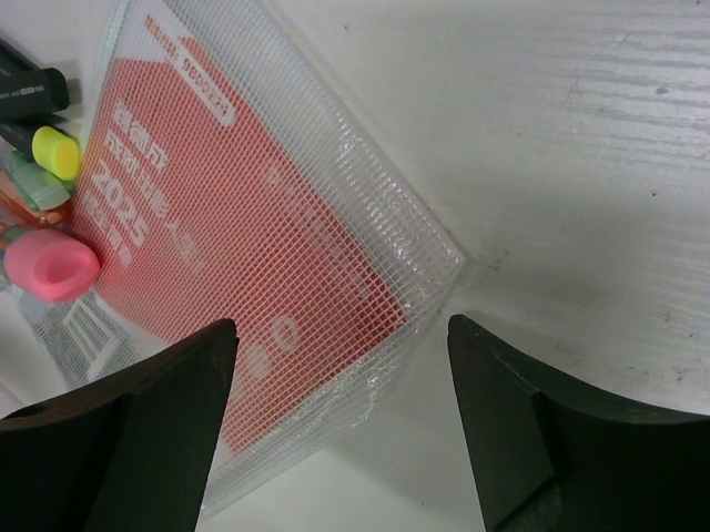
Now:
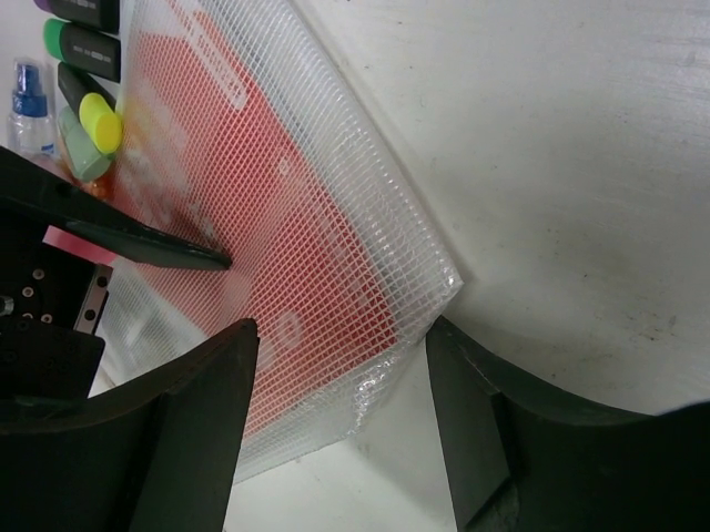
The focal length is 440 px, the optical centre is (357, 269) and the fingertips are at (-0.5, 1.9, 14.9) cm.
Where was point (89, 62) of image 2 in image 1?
[23, 103]
